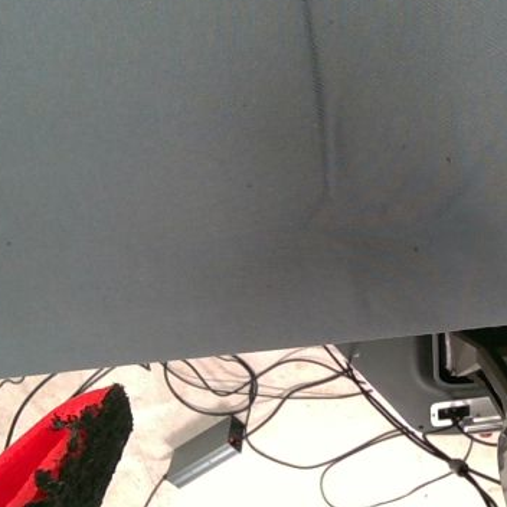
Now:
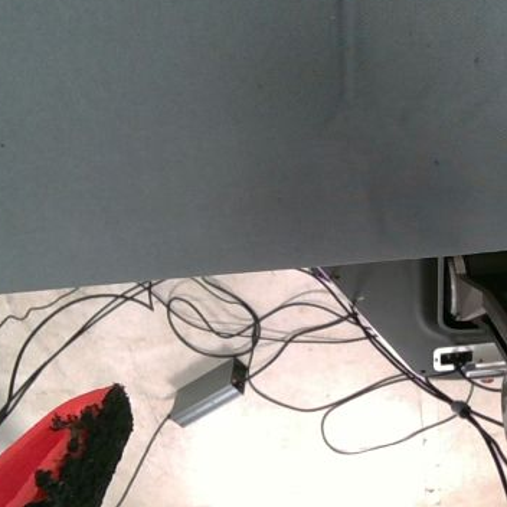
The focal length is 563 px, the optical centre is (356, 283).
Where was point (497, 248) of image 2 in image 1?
[477, 325]
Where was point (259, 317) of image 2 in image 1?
[257, 374]
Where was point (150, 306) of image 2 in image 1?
[147, 366]
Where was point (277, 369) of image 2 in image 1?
[274, 426]
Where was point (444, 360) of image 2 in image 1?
[441, 415]
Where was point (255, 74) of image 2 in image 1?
[244, 175]
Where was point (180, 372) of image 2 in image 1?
[177, 431]
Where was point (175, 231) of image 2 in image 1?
[170, 317]
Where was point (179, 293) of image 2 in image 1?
hidden
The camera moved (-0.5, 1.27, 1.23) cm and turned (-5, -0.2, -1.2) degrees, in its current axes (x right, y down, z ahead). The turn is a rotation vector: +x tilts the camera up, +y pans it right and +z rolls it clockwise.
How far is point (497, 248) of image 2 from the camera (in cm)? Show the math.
In image 1: (477, 325)
Lens distortion: small
Without the rotation = (477, 325) rotated by (5, 0.2, 1.2) degrees = (478, 278)
Shift in y = 278 - 248 = 30 px
Pixels from centre = 278 - 283 = -5 px
Depth = (focal length * move down - pixels from centre * move ahead) / shift = (563 * 1.27 - (-5) * 1.23) / 30 = (715.01 - (-6.15)) / 30 = 721.16 / 30 = 24.0 cm
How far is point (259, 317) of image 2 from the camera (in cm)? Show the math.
In image 1: (257, 374)
Lens distortion: small
Without the rotation = (257, 374) rotated by (5, 0.2, 1.2) degrees = (259, 322)
Shift in y = 322 - 317 = 5 px, too small to triangulate
Depth ≈ 129.6 cm
